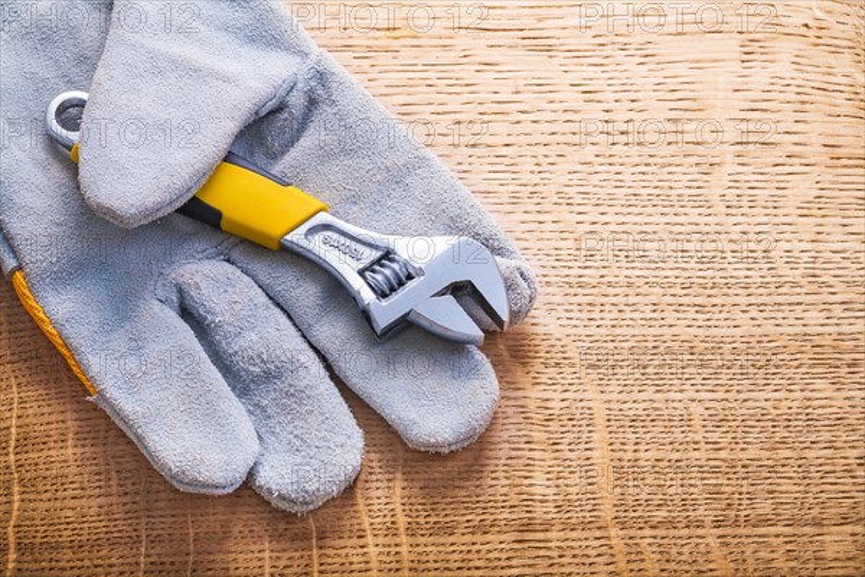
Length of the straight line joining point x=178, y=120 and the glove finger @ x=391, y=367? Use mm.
Straight line: 100mm.

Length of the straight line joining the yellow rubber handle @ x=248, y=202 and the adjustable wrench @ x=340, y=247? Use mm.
Straight line: 32mm.

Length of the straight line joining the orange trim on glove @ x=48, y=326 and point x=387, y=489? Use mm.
Straight line: 116mm.

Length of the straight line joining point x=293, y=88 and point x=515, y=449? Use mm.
Straight line: 134mm.

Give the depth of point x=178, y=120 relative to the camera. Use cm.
About 44.4cm.

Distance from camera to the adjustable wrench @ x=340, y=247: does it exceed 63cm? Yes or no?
No.

